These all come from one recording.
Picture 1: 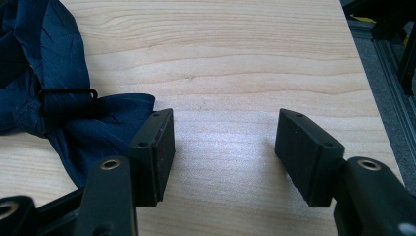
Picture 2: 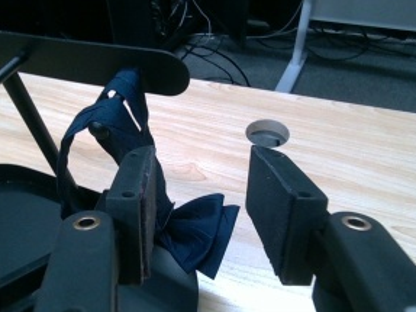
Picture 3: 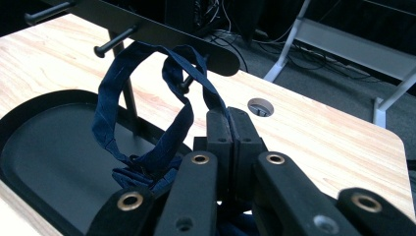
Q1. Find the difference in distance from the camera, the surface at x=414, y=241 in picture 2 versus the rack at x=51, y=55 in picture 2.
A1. 12.7 centimetres

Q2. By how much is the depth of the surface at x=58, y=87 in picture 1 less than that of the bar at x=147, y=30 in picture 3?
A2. 8.1 centimetres

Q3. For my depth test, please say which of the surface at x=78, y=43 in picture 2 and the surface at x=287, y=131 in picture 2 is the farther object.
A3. the surface at x=287, y=131 in picture 2

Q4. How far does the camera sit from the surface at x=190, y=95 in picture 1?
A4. 12.6 centimetres

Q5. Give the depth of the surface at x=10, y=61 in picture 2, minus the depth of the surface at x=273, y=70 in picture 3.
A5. -143.7 centimetres

